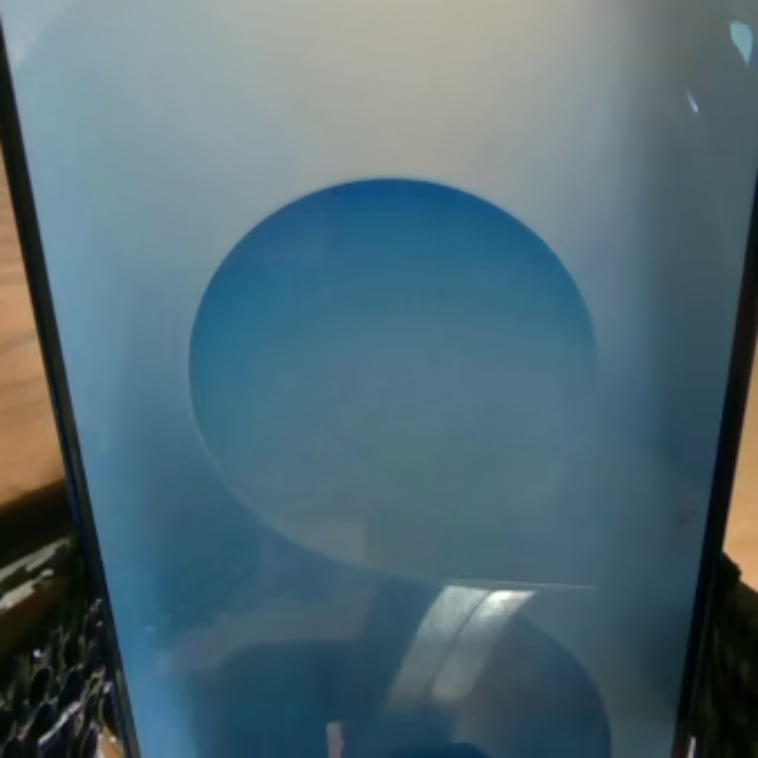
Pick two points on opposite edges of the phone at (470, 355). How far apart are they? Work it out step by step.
Real span ≈ 7.8 cm
Opposite edges: (45, 355), (750, 355)
Apparent span = 750 − 45 = 705 px
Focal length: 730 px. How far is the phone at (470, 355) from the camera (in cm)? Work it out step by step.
Distance = focal length × real span ÷ apparent span = 730 × 7.8 ÷ 705 = 8.1 cm
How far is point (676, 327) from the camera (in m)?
0.08
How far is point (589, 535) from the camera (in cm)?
8.6
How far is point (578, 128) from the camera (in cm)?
7.2
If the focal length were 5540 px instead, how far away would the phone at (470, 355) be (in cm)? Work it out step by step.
Distance = focal length × real span ÷ apparent span = 5540 × 7.8 ÷ 705 = 61.3 cm
